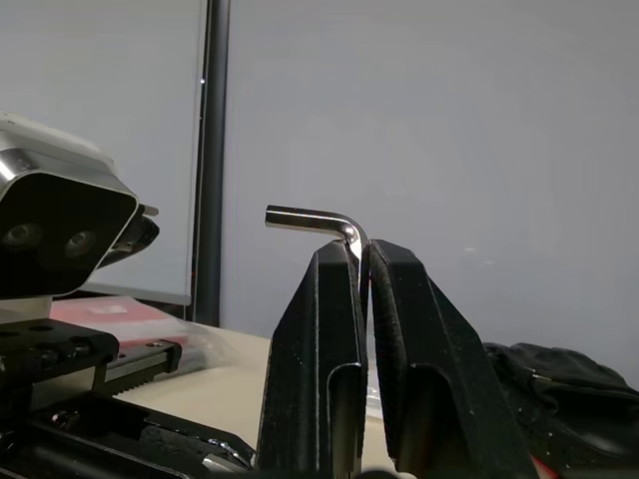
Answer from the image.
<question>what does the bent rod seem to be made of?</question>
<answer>it looks like shiny metal.</answer>
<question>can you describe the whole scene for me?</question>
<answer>the gripper's two black fingers are holding a shiny bent rod that looks like a hex key, upright over a pale tabletop. on the left there's some black and silver equipment with what looks like a pair of lenses, near a red and white package. a dark, crumpled item sits on the right, with pale panels and a dark vertical post behind everything.</answer>
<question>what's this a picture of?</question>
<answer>it's a close view of black gripper fingers pinching a shiny l-shaped tool, with other equipment off to the left and pale panels behind.</answer>
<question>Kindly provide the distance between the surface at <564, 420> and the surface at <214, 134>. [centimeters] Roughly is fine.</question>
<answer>77</answer>
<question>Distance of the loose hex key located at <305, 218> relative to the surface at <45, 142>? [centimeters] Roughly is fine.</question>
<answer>7</answer>
